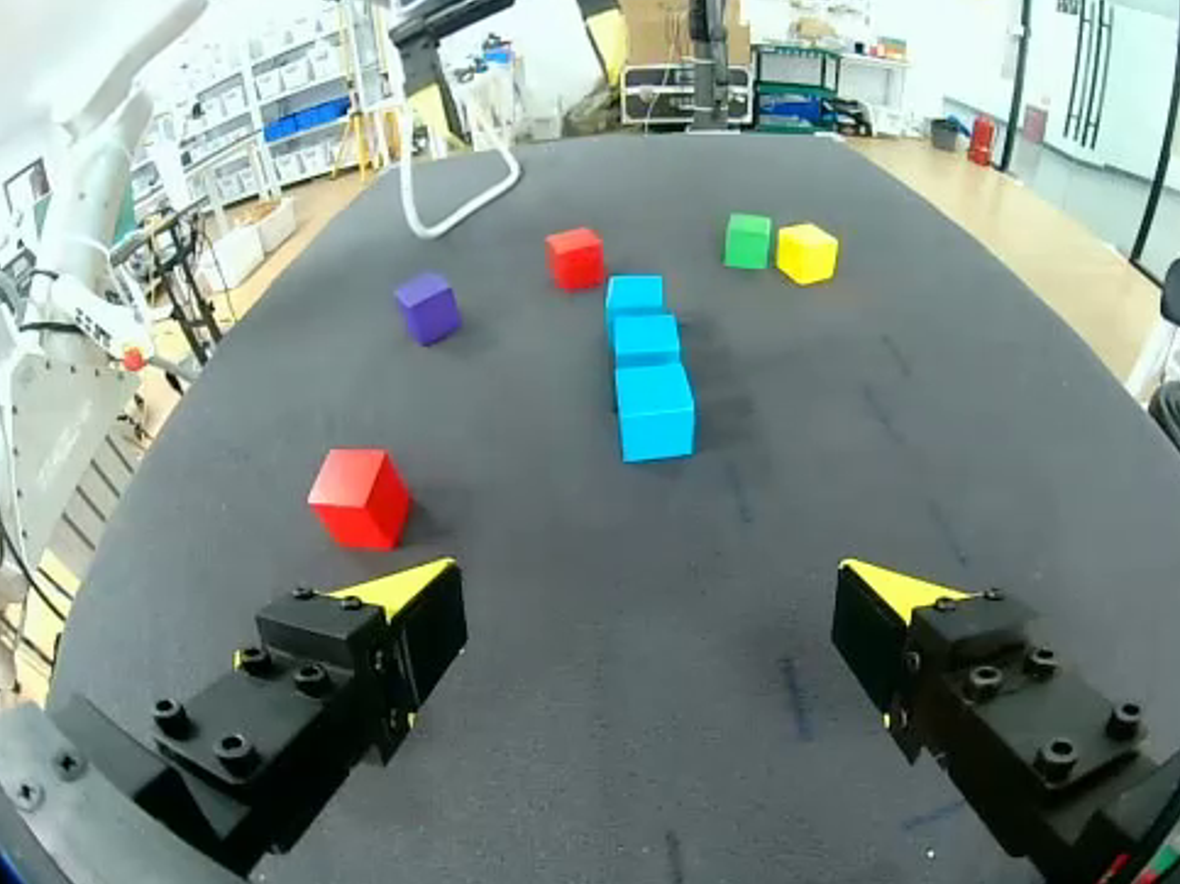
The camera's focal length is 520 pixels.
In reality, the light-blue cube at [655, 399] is 3.0cm wide.
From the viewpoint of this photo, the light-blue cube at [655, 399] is 21.3cm away.
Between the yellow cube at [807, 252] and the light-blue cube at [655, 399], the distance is 17.9cm.
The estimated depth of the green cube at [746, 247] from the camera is 35.0cm.
